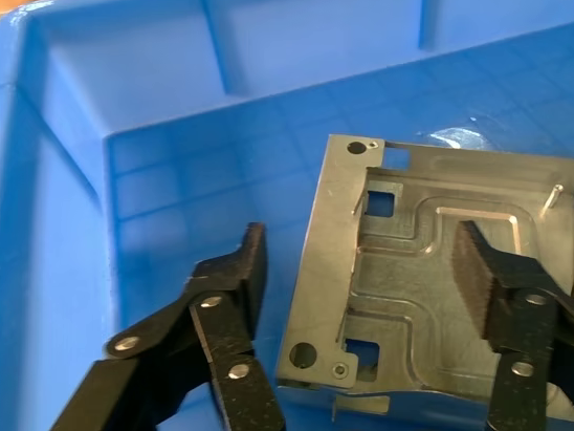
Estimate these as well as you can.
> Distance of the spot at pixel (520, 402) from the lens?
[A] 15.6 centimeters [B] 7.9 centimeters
B
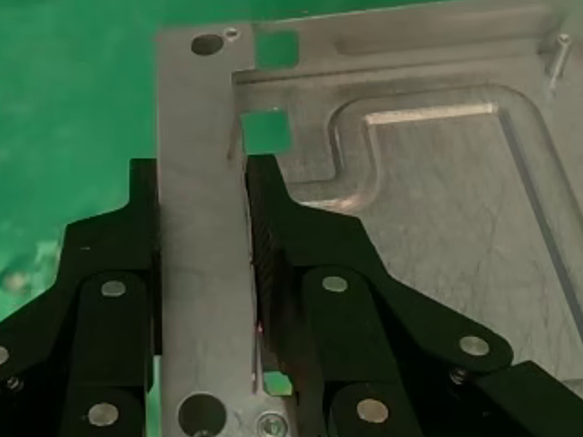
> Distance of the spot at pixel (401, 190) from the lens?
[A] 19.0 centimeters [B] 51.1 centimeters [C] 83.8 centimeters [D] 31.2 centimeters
A
